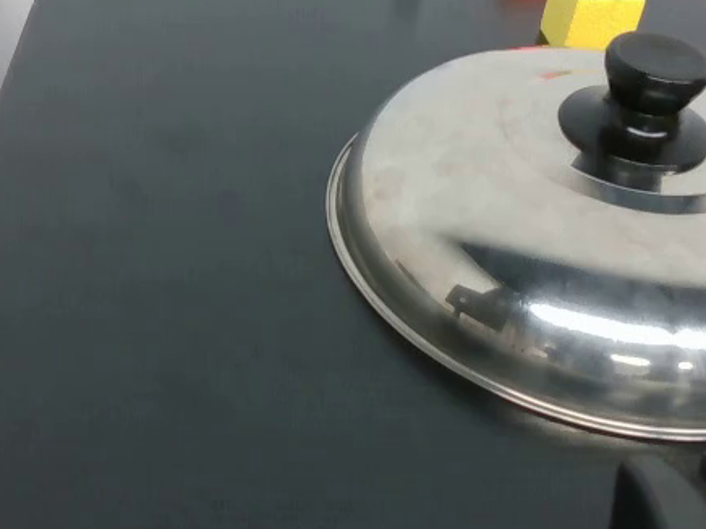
[INFO] farther target (the point at <149, 105>, the point at <271, 389>): point at <149, 105>
[INFO] the point at <203, 173> range from camera (centimeters): 43.7
[INFO] 3D distance between the point at <446, 450> and the point at <177, 423> (centimeters): 8.9
[INFO] the point at <177, 423> depth (centimeters): 32.2
